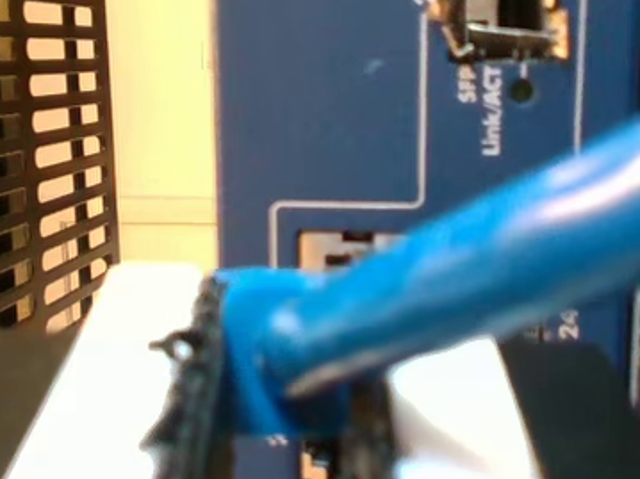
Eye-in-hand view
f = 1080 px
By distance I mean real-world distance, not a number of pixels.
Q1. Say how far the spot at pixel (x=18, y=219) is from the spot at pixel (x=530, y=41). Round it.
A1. 34 centimeters

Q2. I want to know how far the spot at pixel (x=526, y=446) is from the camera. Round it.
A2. 8 centimeters

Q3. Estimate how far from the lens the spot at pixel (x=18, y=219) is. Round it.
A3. 42 centimeters

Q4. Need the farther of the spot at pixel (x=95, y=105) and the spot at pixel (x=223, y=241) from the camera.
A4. the spot at pixel (x=95, y=105)

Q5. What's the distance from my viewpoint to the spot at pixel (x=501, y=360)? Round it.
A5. 9 centimeters

